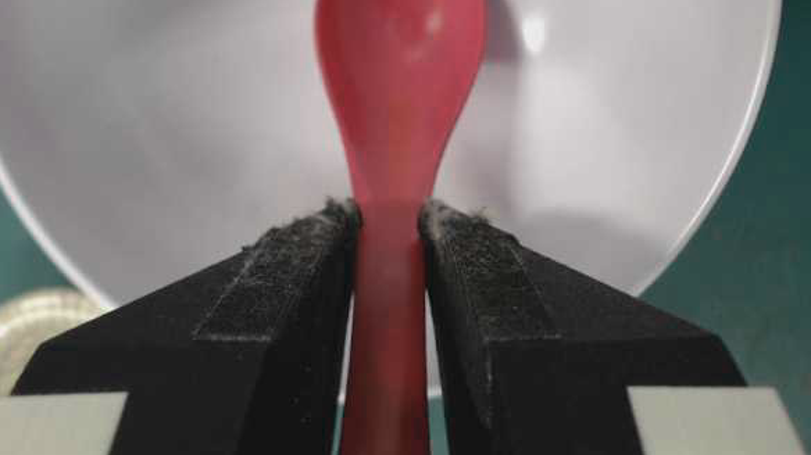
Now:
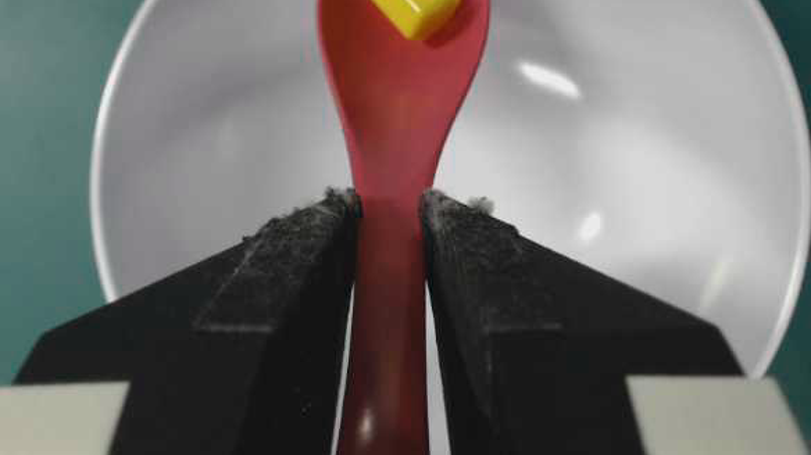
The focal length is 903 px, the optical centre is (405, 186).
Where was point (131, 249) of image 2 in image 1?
[45, 67]
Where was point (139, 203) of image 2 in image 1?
[51, 14]
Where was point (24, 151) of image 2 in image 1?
out of view
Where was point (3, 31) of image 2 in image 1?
out of view
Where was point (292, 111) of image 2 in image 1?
out of view
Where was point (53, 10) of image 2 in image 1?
out of view
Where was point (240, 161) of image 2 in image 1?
out of view
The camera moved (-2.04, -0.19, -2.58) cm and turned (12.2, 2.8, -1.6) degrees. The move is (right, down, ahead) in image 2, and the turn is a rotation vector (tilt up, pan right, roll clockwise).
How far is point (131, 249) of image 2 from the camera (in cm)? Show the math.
Same point in image 1: (45, 67)
Lens distortion: small
With the camera's turn undone = (45, 67) rotated by (-12.2, -2.8, 1.6) degrees = (-4, 249)
Disparity in x = -4 - 131 = -135 px
Pixels from centre = -4 - 405 = -409 px
Depth = (focal length * move right - pixels from centre * move ahead) / disparity = (903 * (-2.04) - (-409) * (-2.58)) / (-135) = (-1842.12 - 1055.22) / (-135) = -2897.34 / (-135) = 21.5 cm
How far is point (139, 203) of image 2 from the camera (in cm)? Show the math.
Same point in image 1: (51, 14)
Lens distortion: small
With the camera's turn undone = (51, 14) rotated by (-12.2, -2.8, 1.6) degrees = (8, 196)
Disparity in x = 8 - 139 = -131 px
Pixels from centre = 8 - 405 = -397 px
Depth = (focal length * move right - pixels from centre * move ahead) / disparity = (903 * (-2.04) - (-397) * (-2.58)) / (-131) = (-1842.12 - 1024.26) / (-131) = -2866.38 / (-131) = 21.9 cm
